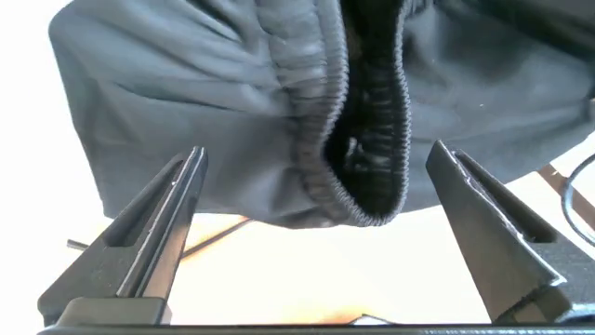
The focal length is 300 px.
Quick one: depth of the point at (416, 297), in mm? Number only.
1096
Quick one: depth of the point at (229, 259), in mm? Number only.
1161
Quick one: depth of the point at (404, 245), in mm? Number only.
1191
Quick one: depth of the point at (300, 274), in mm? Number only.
1134
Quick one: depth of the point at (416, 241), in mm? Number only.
1197
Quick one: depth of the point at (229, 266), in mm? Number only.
1147
